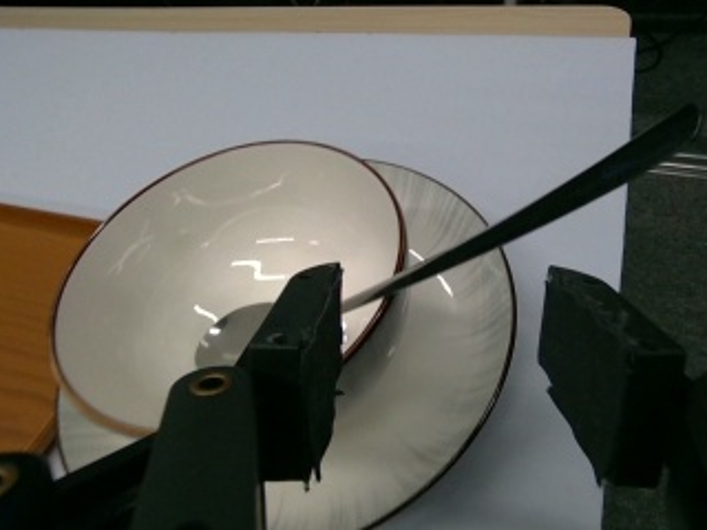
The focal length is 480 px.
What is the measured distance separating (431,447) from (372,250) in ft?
0.23

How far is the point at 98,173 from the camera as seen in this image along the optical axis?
337 mm

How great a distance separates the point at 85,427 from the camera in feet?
0.60

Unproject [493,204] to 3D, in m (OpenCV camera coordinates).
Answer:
(0.074, -0.032, 0.246)

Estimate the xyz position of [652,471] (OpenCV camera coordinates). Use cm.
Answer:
(4.4, 3.1, 6.7)

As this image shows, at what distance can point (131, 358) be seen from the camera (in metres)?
0.17

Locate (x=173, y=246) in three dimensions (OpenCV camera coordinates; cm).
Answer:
(-6.8, -0.7, 18.9)

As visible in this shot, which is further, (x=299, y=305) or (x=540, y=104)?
(x=540, y=104)

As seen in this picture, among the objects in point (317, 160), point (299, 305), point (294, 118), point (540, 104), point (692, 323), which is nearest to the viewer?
point (299, 305)

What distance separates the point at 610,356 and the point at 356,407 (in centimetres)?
12.6

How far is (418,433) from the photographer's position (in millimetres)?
167

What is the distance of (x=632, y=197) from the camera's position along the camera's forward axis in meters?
1.10

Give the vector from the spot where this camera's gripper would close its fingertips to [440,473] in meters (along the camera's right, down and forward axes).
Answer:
(0.010, 0.061, 0.041)

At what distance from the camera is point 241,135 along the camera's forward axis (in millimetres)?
332

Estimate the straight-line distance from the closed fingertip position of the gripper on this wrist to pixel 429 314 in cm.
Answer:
9.2

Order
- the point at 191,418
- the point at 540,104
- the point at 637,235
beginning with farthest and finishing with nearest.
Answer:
1. the point at 637,235
2. the point at 540,104
3. the point at 191,418

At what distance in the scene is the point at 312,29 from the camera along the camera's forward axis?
0.46 meters

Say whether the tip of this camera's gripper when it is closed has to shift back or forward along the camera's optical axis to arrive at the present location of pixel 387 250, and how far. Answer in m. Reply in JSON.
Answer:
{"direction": "forward", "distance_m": 0.047}

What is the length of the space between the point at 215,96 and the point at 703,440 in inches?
15.01

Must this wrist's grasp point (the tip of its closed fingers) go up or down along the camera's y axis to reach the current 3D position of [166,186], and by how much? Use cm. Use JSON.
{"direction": "up", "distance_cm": 3.6}

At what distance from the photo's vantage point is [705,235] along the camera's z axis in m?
0.99

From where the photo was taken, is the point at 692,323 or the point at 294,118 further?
the point at 692,323

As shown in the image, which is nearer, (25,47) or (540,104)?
(540,104)

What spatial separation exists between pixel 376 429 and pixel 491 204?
5.26 inches

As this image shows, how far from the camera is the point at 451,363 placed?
0.18 meters

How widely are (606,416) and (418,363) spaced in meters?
0.12

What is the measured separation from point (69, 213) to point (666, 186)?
48.27 inches
